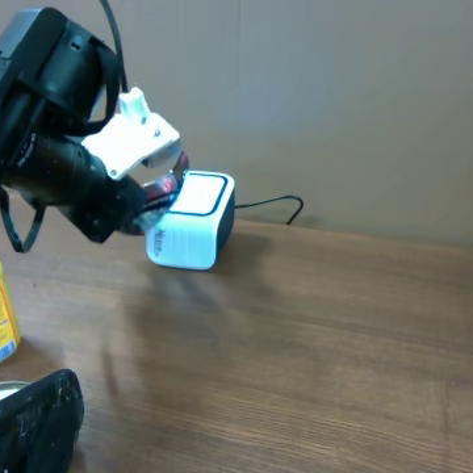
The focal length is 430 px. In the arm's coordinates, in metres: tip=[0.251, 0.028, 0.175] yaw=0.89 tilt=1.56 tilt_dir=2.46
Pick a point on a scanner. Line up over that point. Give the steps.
Scanner: at (191, 220)
Spot straight below the gripper: below the image
Offset right in the image ≈ -0.113 m
Offset up in the image ≈ 0.396 m
Image right, in the arm's axes = (cos(yaw), sin(yaw)) = (cos(0.89), sin(0.89)) = (0.629, 0.777)
Image up, in the arm's axes = (-sin(yaw), cos(yaw)) = (-0.777, 0.629)
Move = offset right * image right + offset up * image up = -0.113 * (0.629, 0.777) + 0.396 * (-0.777, 0.629) = (-0.379, 0.161) m
Goal = tip + move = (0.251, 0.028) + (-0.379, 0.161) = (-0.128, 0.189) m
Distance to move = sqrt((-0.379)^2 + 0.161^2) = 0.412 m
Lined up before moving (within 0.02 m)? 0.412 >= 0.02, so no
